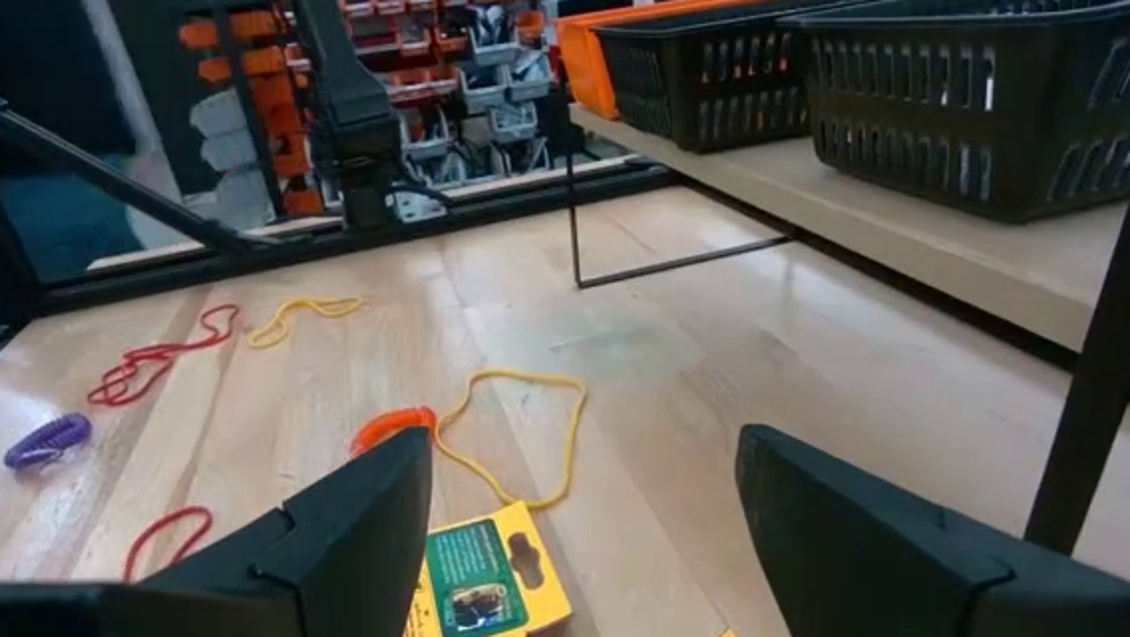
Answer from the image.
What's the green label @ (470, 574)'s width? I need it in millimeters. 33mm
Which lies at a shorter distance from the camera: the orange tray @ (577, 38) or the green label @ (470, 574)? the green label
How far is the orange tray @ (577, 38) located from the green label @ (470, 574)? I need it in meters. 0.308m
